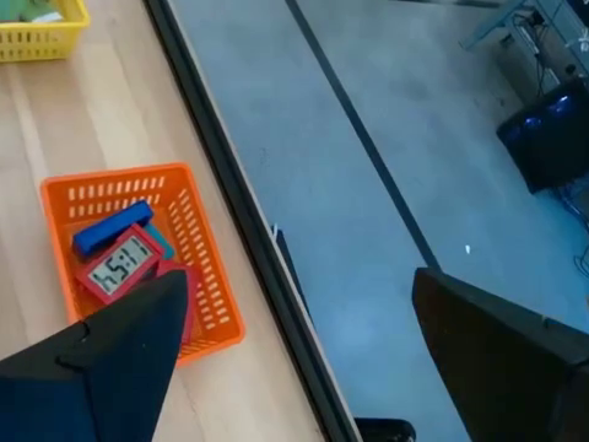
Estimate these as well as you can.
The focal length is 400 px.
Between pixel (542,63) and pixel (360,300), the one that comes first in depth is pixel (360,300).
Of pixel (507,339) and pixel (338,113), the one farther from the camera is pixel (338,113).
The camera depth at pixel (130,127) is 0.38 m.
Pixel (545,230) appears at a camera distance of 2.37 m.
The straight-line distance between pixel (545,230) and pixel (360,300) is 1.48 m.
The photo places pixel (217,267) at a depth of 0.31 m.
